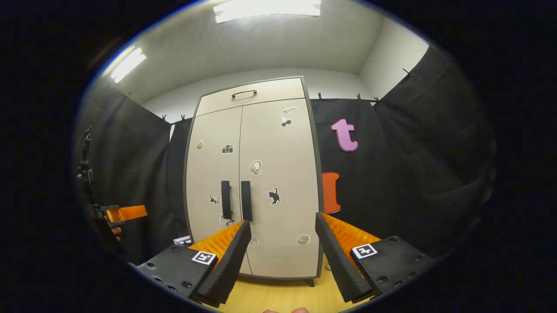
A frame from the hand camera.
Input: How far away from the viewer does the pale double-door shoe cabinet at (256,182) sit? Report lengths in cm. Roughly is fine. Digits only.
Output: 45
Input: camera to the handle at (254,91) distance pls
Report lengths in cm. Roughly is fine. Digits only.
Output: 55
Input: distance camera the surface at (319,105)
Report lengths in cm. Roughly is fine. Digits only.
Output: 104
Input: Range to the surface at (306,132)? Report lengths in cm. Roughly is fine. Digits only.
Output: 46
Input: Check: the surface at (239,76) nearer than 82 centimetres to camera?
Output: no
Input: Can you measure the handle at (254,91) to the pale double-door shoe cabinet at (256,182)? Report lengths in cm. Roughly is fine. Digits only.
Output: 44
